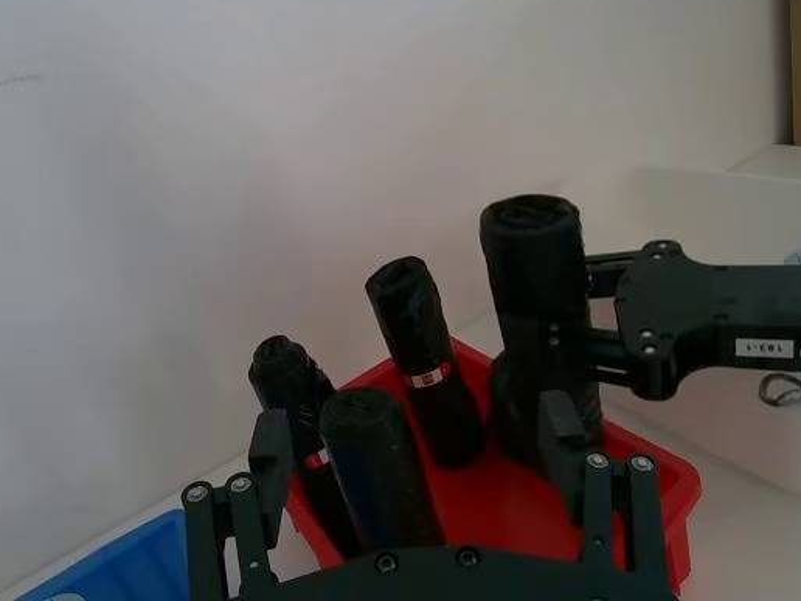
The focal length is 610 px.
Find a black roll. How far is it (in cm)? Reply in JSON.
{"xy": [402, 291], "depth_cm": 39.1}
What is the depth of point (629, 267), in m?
0.288
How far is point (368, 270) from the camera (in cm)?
56.9
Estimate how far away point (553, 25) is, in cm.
62.5
